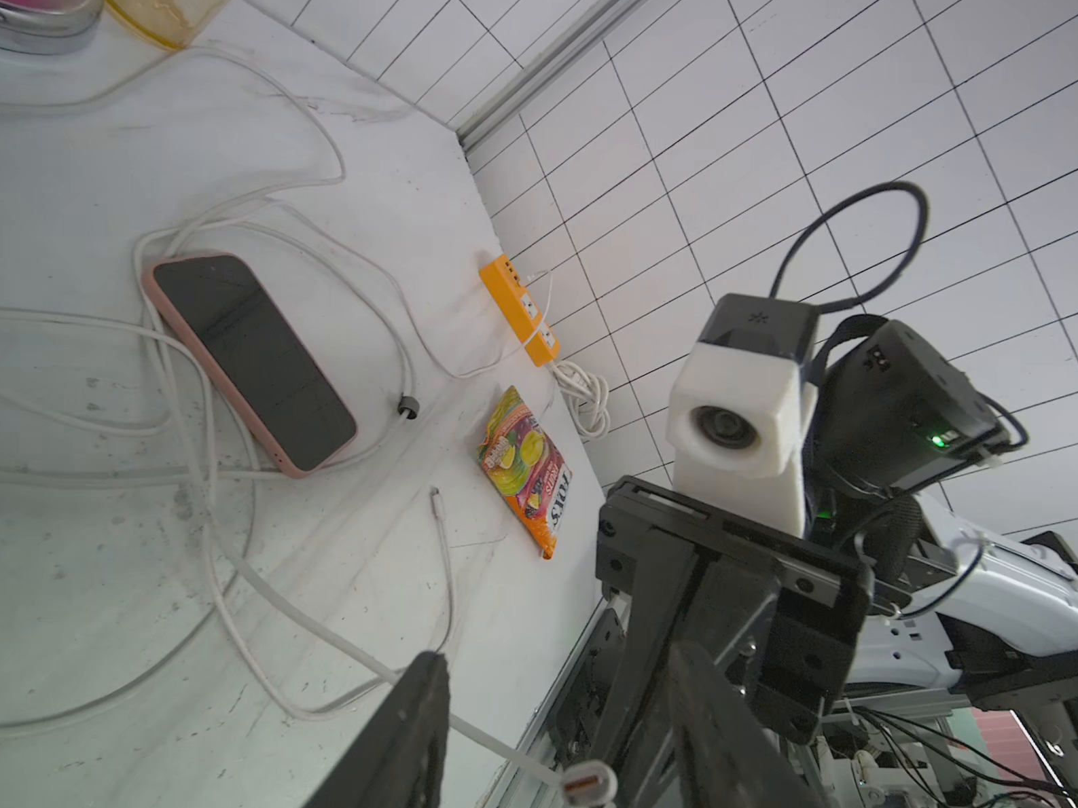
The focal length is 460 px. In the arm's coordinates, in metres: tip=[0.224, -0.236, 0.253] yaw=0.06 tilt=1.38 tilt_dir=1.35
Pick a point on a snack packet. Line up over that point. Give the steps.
Snack packet: pixel (528, 476)
Where the gripper would land: (77, 768)
Offset right in the image ~ 0.264 m
Offset up in the image ~ 0.275 m
Image right, in the arm's axes = (cos(yaw), sin(yaw)) = (cos(0.06), sin(0.06)) = (0.998, 0.060)
Image up, in the arm's axes = (-sin(yaw), cos(yaw)) = (-0.060, 0.998)
Move = offset right * image right + offset up * image up = 0.264 * (0.998, 0.060) + 0.275 * (-0.060, 0.998) = (0.247, 0.290) m
New position = tip + move = (0.224, -0.236) + (0.247, 0.290) = (0.471, 0.054) m
Distance to move = sqrt(0.247**2 + 0.290**2) = 0.381 m
Lined up to begin with (within 0.02 m)? 0.381 >= 0.02, so no
